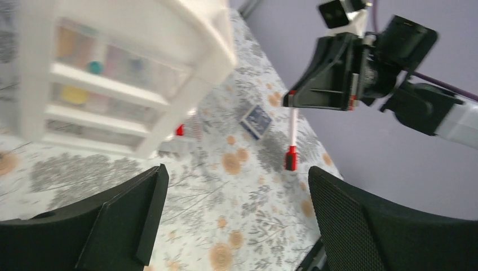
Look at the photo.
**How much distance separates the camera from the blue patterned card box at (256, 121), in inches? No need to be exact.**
~22 in.

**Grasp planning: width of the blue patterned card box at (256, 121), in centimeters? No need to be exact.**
~6 cm.

